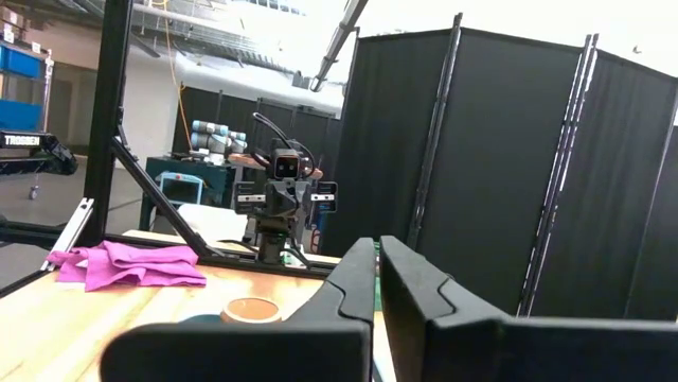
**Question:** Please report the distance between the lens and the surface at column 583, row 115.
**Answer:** About 1354 mm from the camera.

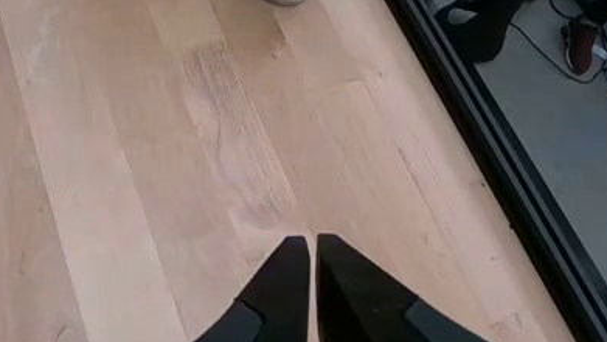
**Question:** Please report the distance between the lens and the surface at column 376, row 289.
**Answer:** About 80 mm from the camera.

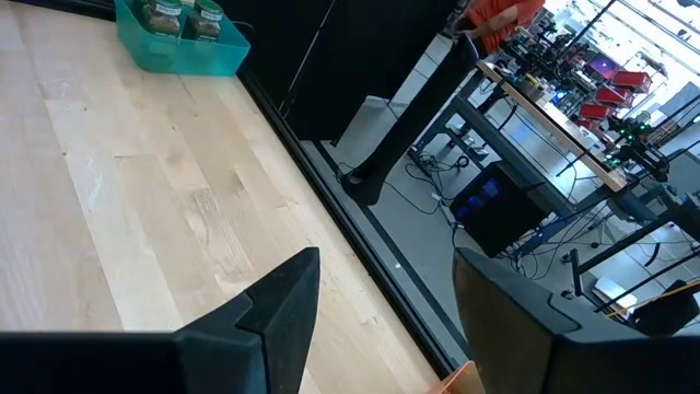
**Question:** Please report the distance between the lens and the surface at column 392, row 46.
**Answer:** About 1863 mm from the camera.

